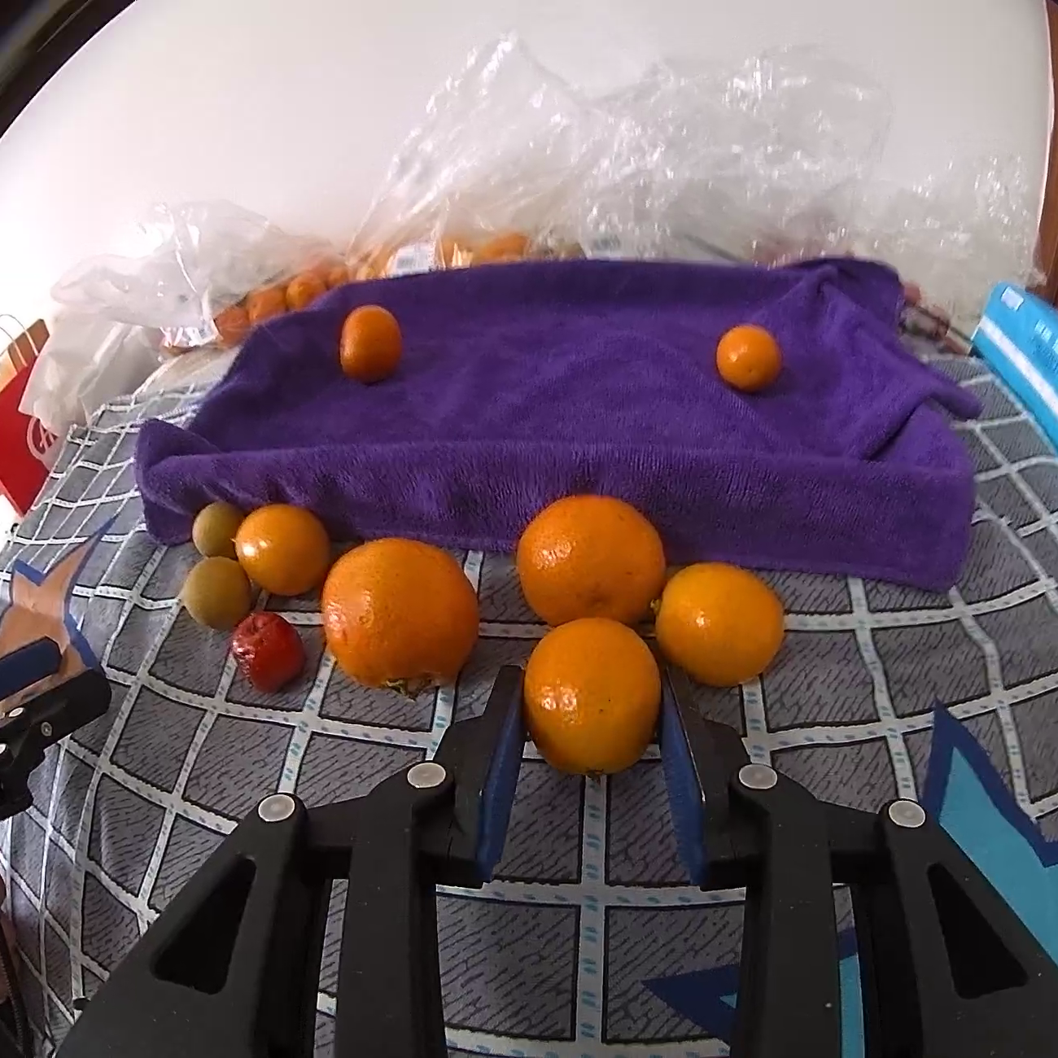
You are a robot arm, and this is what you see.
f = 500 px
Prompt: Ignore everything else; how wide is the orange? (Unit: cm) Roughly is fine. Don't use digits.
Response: three centimetres

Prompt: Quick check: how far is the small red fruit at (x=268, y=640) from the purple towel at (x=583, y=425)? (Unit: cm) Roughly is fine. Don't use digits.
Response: fifteen centimetres

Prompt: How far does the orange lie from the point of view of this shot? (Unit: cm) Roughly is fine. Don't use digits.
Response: ten centimetres

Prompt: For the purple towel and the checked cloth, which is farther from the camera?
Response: the purple towel

